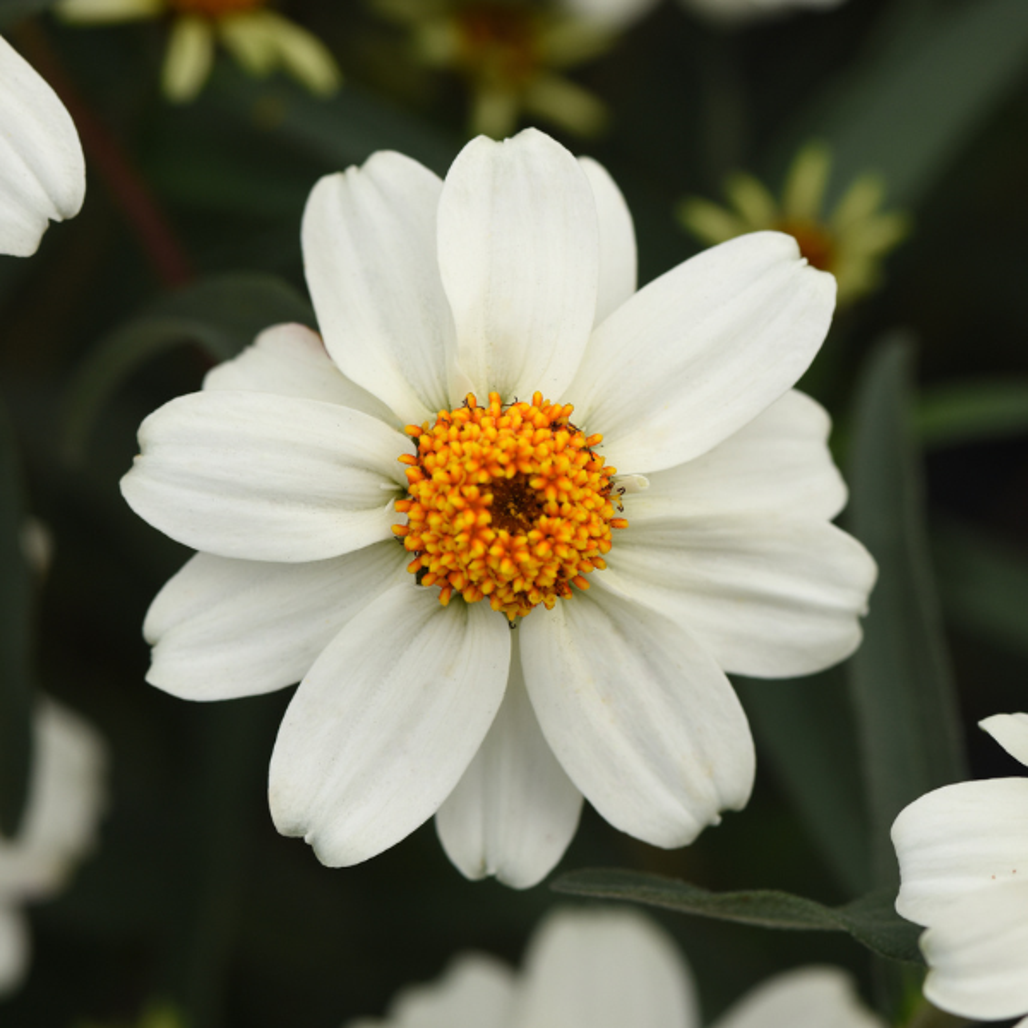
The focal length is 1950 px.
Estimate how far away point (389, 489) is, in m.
0.109
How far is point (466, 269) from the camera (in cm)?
10.8
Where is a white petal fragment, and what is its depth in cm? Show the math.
Location: (266, 475)
Endpoints: (132, 468), (403, 482)
Span in the image = √((403 - 132)² + (482 - 468)²) = 271 px
True span ≈ 1.5 cm
Distance from the camera = focal length · true span / span in the image = 1950 · 1.5 / 271 = 10.8 cm
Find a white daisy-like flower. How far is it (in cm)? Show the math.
Location: (508, 516)
Endpoints: (307, 840), (759, 233)
Span in the image = √((759 - 307)² + (840 - 233)²) = 757 px
True span ≈ 4.2 cm
Distance from the camera = focal length · true span / span in the image = 1950 · 4.2 / 757 = 10.8 cm
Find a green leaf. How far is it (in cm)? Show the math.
Location: (900, 610)
Endpoints: (884, 343), (895, 878)
Span in the image = √((895 - 884)² + (878 - 343)²) = 535 px
True span ≈ 3.5 cm
Distance from the camera = focal length · true span / span in the image = 1950 · 3.5 / 535 = 12.8 cm
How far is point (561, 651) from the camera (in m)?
0.109
